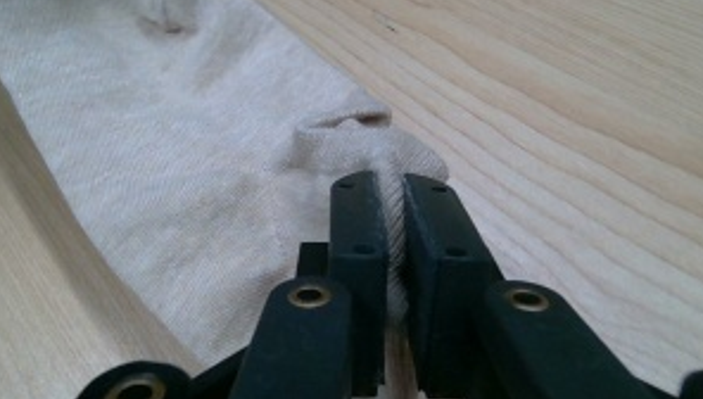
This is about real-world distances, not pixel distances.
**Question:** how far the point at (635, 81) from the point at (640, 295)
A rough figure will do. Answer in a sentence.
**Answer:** The real-world distance between the point at (635, 81) and the point at (640, 295) is approximately 8 cm.

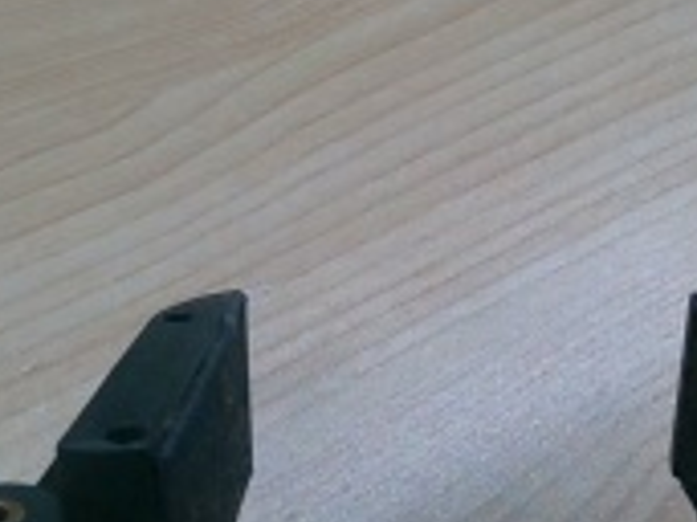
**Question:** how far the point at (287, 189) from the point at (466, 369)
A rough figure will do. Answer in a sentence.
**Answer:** The real-world distance between the point at (287, 189) and the point at (466, 369) is approximately 5 cm.

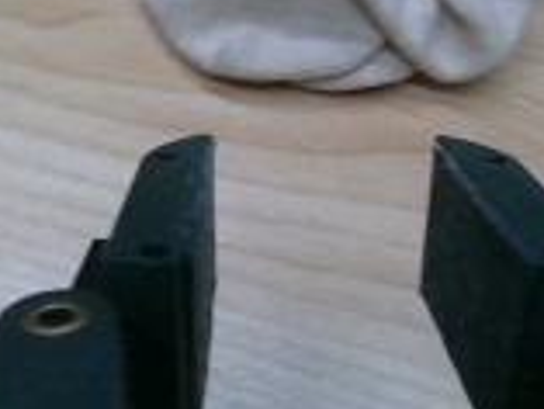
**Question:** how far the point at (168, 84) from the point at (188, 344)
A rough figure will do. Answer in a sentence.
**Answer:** The real-world distance between the point at (168, 84) and the point at (188, 344) is approximately 11 cm.

